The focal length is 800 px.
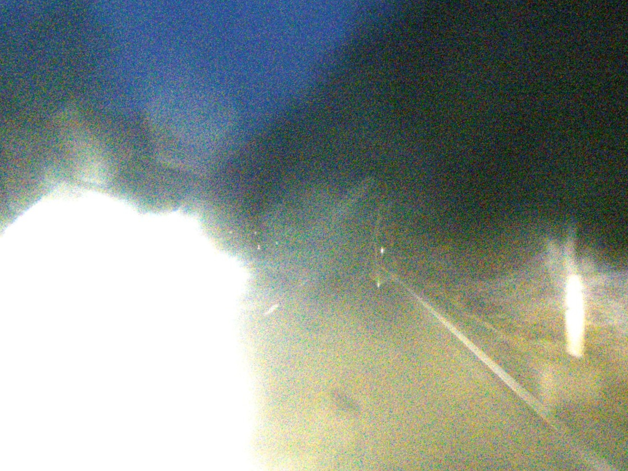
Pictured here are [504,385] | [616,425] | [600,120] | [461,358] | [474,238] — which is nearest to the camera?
[616,425]

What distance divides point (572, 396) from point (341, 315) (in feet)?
30.3

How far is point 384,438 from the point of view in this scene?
254 inches

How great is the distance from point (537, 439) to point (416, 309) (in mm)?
11227

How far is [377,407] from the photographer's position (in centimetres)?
738

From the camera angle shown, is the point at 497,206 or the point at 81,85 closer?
the point at 497,206

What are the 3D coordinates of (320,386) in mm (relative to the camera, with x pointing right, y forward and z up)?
(70, 8559, -1545)

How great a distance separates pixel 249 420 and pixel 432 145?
39.5 metres

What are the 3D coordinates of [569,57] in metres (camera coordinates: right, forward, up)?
(6.87, 21.05, 4.56)

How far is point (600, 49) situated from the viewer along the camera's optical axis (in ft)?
63.6

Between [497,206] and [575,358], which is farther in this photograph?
[497,206]

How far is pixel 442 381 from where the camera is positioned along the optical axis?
28.7ft

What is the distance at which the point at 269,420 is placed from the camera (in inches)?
274

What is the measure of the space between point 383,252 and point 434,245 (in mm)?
5184

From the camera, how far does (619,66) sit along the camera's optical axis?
772 inches

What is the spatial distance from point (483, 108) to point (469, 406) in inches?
941

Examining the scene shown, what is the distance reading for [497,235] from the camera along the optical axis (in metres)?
37.9

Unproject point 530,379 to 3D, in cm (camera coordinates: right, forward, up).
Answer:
(247, 894, -156)

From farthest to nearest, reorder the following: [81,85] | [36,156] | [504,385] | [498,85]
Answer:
[81,85]
[36,156]
[498,85]
[504,385]

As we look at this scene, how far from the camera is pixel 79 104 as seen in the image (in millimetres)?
53049

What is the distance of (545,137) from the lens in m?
29.7

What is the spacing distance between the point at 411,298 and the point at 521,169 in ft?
50.9

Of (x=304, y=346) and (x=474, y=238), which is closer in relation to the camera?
(x=304, y=346)
